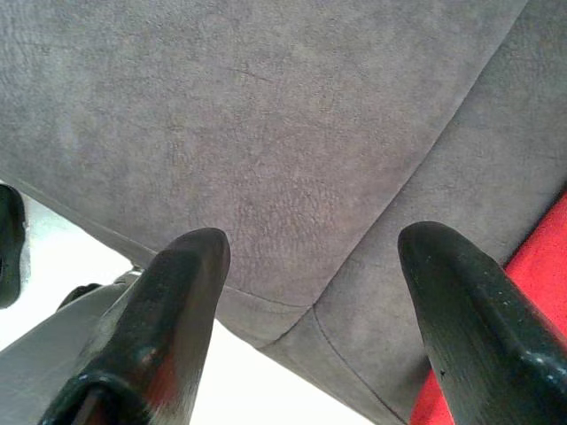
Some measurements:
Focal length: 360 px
**Question:** How far away from the viewer does pixel x=498, y=119 sit?
[a] 47.4 centimeters
[b] 24.3 centimeters
[c] 92.3 centimeters
[d] 12.5 centimeters
**Answer:** [b]

**Question:** Camera-to-pixel x=482, y=35 range?
[a] 93.2 centimeters
[b] 47.7 centimeters
[c] 24.4 centimeters
[d] 182.4 centimeters
**Answer:** [c]

**Question:** Is pixel x=407, y=255 further away from the camera than pixel x=177, y=193?
[a] Yes
[b] No
**Answer:** [b]

**Question:** Tell me which of pixel x=159, y=127 and pixel x=200, y=282 sits nearer to the lens.
[a] pixel x=200, y=282
[b] pixel x=159, y=127
**Answer:** [a]

**Question:** What's the 3D distance pixel x=177, y=193 to pixel x=372, y=81?
[a] 9.7 centimeters
[b] 13.6 centimeters
**Answer:** [b]

**Question:** Is the camera more than 40 centimeters away from pixel x=372, y=81?
[a] Yes
[b] No
**Answer:** [b]

